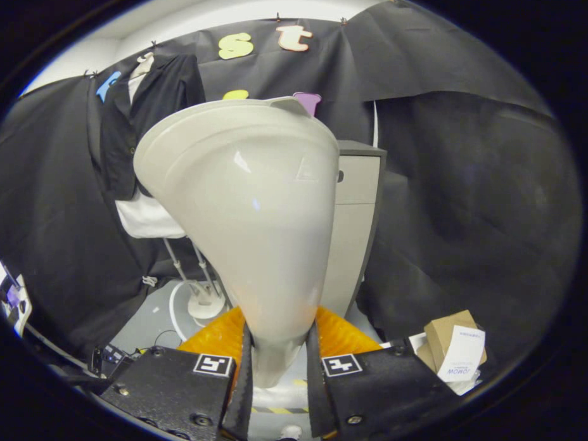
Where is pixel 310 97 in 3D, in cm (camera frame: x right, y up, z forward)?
(9.1, 69.2, 85.2)

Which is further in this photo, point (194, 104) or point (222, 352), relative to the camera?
point (194, 104)

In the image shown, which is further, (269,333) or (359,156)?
(359,156)

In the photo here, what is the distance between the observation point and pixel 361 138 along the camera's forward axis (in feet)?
3.109

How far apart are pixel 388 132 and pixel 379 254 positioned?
2.374ft

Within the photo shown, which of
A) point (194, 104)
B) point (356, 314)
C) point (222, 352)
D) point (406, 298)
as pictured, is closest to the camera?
point (222, 352)

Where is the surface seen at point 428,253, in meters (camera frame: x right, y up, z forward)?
(0.562, -0.152, 0.724)

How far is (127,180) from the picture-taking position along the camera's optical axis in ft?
1.610

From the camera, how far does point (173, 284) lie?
4.666 ft

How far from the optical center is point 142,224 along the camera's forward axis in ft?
1.860

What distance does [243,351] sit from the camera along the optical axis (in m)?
0.076

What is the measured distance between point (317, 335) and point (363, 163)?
486 millimetres

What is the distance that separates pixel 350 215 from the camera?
0.568m

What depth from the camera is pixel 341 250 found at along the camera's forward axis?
2.052ft

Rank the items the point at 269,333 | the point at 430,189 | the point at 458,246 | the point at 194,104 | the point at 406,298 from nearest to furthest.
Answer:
the point at 269,333, the point at 194,104, the point at 458,246, the point at 430,189, the point at 406,298

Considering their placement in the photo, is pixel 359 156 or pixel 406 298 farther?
pixel 406 298

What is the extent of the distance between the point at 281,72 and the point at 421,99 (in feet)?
2.150

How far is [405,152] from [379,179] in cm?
41.3

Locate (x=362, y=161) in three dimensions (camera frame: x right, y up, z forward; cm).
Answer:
(17.3, 16.9, 48.5)

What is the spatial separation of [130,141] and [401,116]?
3.311 feet

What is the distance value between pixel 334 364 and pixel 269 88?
108.7cm

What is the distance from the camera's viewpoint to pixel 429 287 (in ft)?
2.357

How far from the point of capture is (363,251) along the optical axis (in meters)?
0.636
